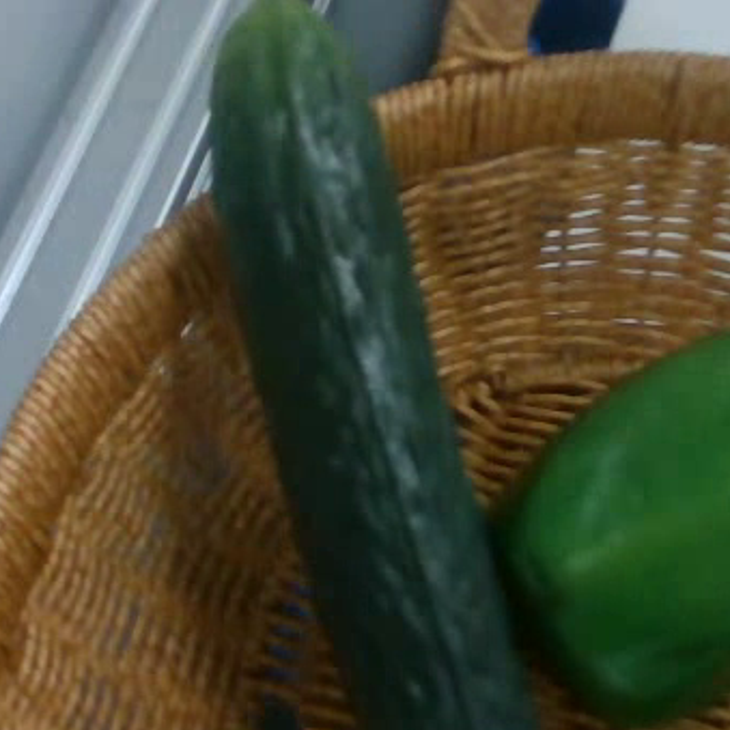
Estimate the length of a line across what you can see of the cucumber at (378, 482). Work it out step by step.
Actual size ≈ 3.5 cm
Edge pixels: (292, 506), (462, 459)
Size in pixels = sqrt((462 - 292)^2 + (506 - 459)^2) = 176 px
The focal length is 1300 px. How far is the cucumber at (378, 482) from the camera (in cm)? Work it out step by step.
Distance from the camera = focal length * actual size / size in pixels = 1300 * 3.5 / 176 = 25.9 cm
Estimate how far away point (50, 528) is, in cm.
28.3
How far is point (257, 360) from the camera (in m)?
0.264
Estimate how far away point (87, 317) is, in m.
0.284
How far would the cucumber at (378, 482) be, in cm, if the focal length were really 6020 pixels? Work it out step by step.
Distance from the camera = focal length * actual size / size in pixels = 6020 * 3.5 / 176 = 119.7 cm
